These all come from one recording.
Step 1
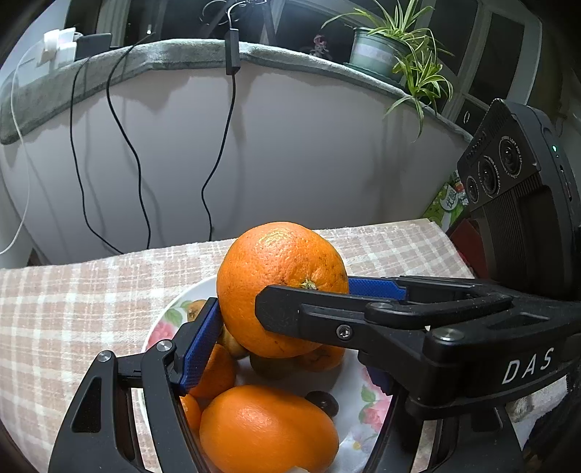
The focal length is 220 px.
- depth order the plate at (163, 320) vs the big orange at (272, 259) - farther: The plate.
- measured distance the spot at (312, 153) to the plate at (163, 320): 364 mm.
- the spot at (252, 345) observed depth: 99 mm.
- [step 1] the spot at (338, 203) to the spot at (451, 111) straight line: 1806 mm.
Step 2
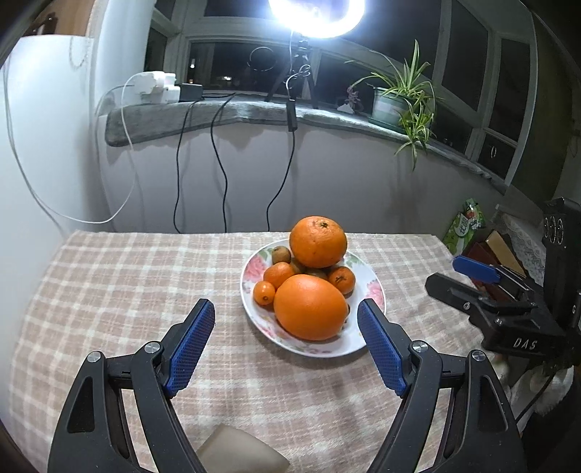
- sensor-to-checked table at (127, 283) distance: 240 mm.
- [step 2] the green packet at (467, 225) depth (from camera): 662 mm.
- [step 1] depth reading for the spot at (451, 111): 1272 mm.
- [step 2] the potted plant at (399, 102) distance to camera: 463 mm.
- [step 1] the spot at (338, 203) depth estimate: 522 mm.
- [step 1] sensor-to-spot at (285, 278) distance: 95 mm.
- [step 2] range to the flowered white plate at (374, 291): 270 mm.
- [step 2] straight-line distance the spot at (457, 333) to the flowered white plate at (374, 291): 171 mm.
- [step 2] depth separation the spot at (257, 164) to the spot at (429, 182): 117 mm.
